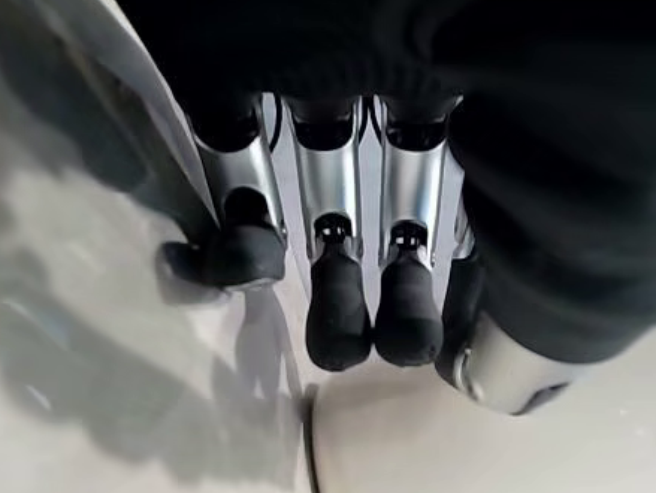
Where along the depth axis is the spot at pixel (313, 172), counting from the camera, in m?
~0.141 m
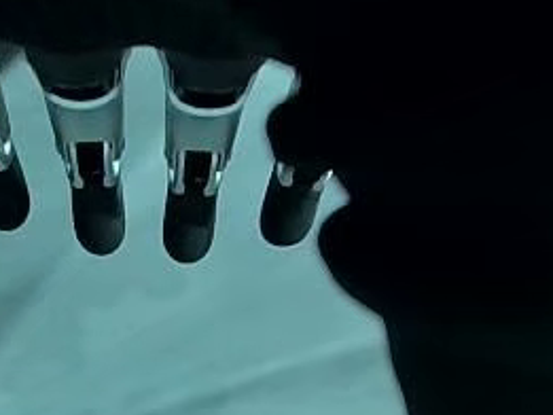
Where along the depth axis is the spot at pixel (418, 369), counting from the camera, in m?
~0.082 m
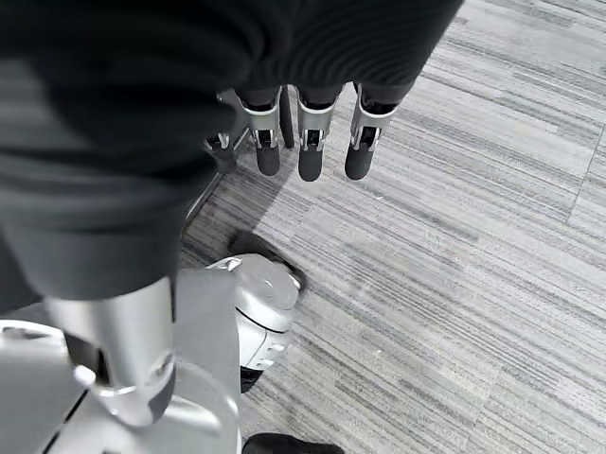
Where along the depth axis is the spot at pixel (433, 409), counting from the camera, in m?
~0.527 m
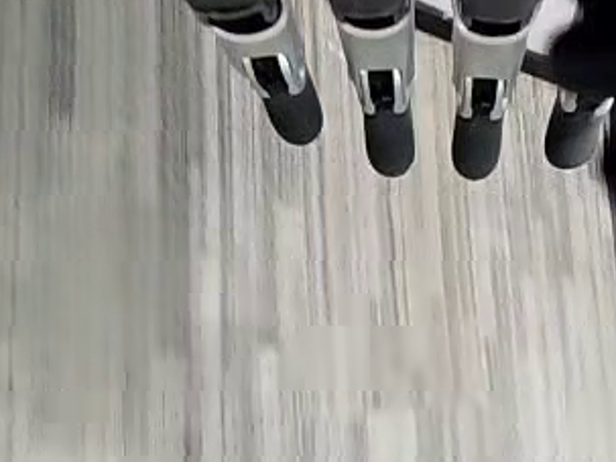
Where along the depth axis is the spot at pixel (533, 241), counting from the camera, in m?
~1.034 m
